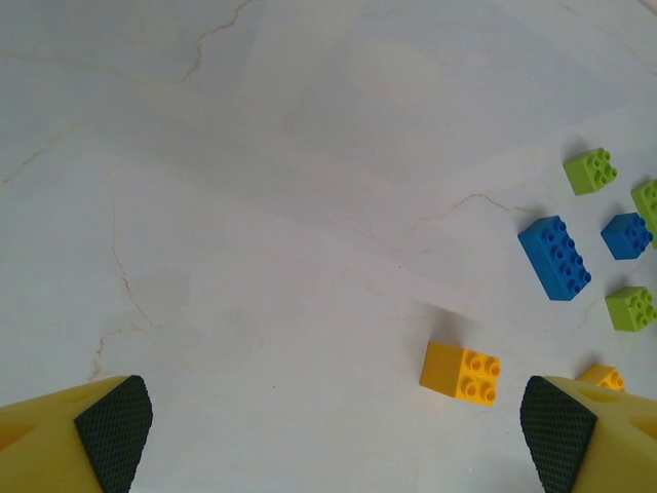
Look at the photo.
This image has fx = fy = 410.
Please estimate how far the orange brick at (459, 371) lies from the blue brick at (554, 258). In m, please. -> about 0.136m
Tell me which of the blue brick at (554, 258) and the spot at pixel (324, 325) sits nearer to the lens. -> the spot at pixel (324, 325)
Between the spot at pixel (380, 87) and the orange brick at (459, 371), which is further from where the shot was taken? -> the spot at pixel (380, 87)
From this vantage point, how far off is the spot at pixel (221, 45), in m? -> about 0.252m
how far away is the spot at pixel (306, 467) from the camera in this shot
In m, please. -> about 0.248m
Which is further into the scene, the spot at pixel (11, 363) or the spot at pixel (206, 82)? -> the spot at pixel (206, 82)
